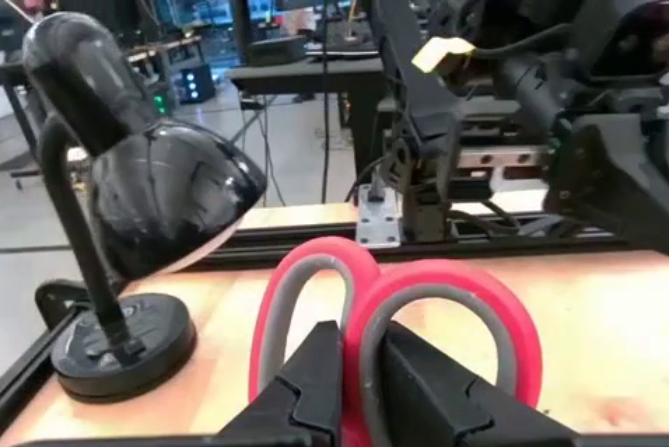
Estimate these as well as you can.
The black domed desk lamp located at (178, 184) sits 216 millimeters from the gripper's fingertips.
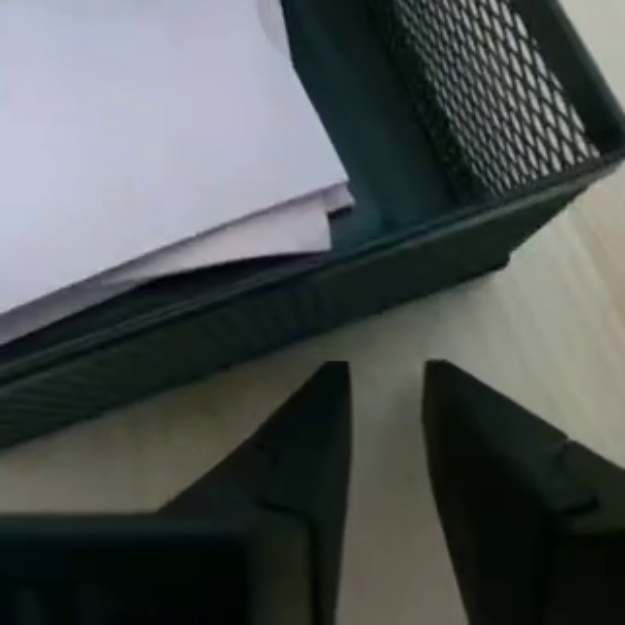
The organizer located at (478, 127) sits 47 millimeters from the gripper's fingertips.
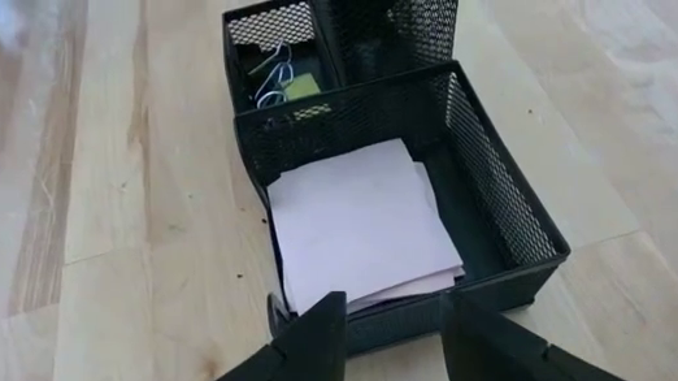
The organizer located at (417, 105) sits 131 millimeters from the gripper's fingertips.
